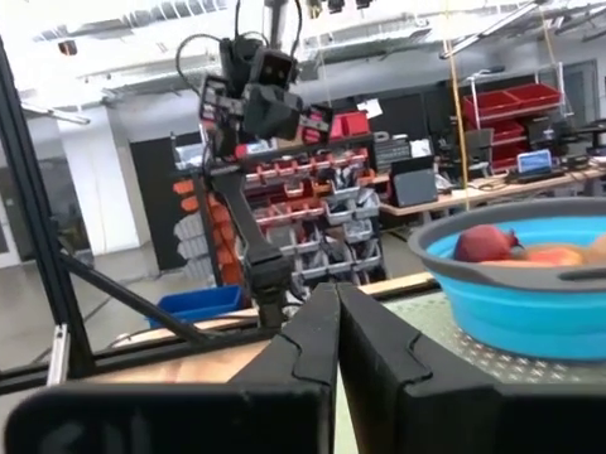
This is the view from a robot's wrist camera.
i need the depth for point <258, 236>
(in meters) approximately 0.795 m
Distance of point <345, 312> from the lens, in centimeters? approximately 8.7 cm
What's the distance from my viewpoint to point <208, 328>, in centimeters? approximately 83.1 cm
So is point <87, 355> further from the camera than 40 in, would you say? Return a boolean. false
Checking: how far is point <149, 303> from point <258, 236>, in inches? approximately 9.2 in
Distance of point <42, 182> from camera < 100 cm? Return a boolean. true
